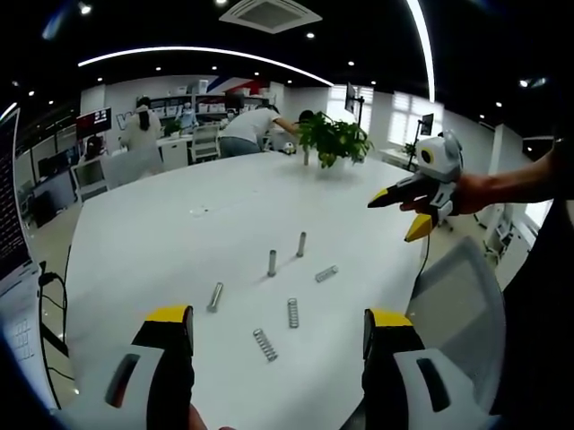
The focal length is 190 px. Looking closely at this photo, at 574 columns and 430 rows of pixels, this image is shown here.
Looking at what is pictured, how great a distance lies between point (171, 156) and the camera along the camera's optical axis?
2369 millimetres

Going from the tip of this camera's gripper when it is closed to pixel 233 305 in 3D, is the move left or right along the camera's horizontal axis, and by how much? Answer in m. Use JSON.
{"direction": "left", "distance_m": 0.085}

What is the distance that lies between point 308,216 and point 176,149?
2686 mm

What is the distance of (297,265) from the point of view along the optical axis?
1.255ft

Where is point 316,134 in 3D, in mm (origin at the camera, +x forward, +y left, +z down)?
(802, -153, -410)

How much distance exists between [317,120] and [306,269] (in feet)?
2.468

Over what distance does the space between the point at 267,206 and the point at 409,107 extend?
5.945 meters

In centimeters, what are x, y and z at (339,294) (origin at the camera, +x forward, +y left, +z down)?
(32.2, -10.4, 13.1)

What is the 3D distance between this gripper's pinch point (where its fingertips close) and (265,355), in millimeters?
164

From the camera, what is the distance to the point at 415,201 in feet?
0.953

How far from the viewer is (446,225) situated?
95.66 inches

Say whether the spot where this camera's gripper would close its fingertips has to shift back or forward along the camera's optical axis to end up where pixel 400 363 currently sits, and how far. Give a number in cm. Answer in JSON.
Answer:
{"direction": "back", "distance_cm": 6.6}

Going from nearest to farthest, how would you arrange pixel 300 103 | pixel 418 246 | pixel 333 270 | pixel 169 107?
pixel 333 270, pixel 418 246, pixel 169 107, pixel 300 103

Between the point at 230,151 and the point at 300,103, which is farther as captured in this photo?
the point at 300,103

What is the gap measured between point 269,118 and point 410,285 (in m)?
1.633

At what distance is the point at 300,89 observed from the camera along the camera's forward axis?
5814mm

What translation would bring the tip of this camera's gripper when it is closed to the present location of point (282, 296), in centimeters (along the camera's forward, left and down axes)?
(19.7, 0.4, 6.8)

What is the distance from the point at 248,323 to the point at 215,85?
6456mm

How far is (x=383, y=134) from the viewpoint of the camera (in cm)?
463.2

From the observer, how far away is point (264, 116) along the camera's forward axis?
148.0 centimetres

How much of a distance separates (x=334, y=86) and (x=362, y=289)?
6824 mm

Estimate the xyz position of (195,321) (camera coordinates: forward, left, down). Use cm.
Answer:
(24.8, 13.9, 15.5)

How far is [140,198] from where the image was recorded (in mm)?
604

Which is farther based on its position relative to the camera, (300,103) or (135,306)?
(300,103)

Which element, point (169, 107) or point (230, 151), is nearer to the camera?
point (230, 151)

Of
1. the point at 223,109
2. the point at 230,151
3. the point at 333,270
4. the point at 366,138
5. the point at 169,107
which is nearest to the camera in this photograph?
the point at 333,270

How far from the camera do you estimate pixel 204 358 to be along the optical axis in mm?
197
